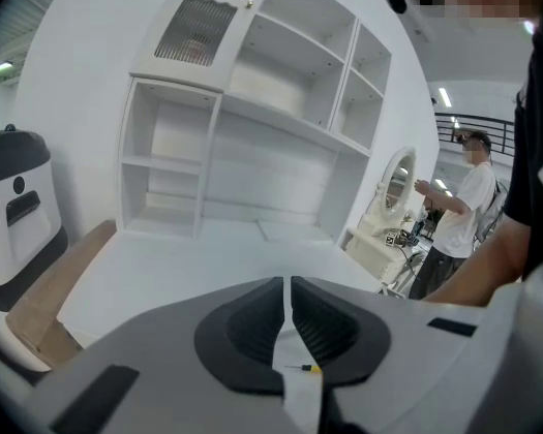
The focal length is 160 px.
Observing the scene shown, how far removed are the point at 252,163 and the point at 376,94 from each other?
0.72 m

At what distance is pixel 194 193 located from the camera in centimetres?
70.2

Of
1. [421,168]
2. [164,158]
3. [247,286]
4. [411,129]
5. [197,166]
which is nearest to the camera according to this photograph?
[247,286]

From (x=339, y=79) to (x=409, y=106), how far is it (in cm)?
119.6

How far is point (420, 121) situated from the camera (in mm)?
1044

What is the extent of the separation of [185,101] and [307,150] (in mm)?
627

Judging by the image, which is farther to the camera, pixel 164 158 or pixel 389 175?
pixel 389 175

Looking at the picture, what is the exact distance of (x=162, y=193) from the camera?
652mm

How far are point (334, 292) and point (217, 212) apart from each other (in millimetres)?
747

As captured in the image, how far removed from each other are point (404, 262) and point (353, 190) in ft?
2.62

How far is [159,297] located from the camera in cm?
31.7

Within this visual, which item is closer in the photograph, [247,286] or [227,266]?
[247,286]

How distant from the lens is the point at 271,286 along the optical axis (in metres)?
0.10

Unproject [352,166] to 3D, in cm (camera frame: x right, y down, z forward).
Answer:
(43.3, -27.0, 74.6)

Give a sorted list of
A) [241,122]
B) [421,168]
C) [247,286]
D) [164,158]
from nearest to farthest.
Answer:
[247,286] < [164,158] < [241,122] < [421,168]

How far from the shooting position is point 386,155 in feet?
3.40

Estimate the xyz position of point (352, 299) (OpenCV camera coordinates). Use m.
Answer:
(0.043, 0.046, 0.073)

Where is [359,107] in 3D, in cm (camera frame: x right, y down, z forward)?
(47.9, -60.9, 66.7)

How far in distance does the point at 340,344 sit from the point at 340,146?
78.1cm

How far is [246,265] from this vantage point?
0.52 metres

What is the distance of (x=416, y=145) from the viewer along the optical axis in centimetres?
115.4

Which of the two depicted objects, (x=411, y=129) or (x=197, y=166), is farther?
(x=411, y=129)

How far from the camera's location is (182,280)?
0.39 metres
